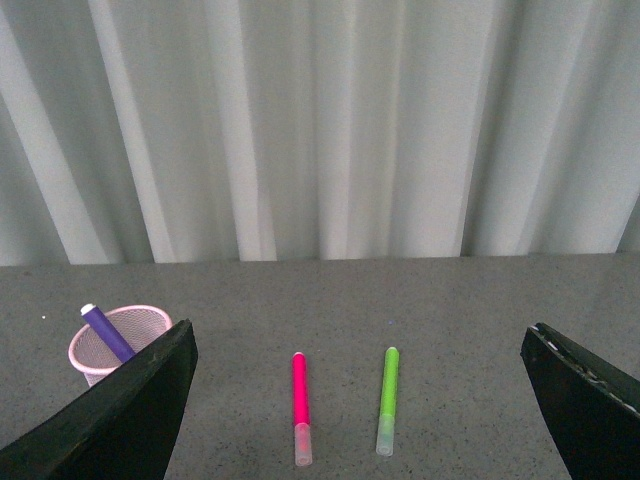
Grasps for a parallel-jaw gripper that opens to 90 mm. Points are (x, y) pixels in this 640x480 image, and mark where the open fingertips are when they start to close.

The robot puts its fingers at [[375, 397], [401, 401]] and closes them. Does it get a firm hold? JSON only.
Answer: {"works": true}

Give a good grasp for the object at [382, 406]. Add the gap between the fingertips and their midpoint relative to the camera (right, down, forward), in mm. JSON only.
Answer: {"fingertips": [[371, 391], [405, 396]], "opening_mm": 36, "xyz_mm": [74, 161, 428]}

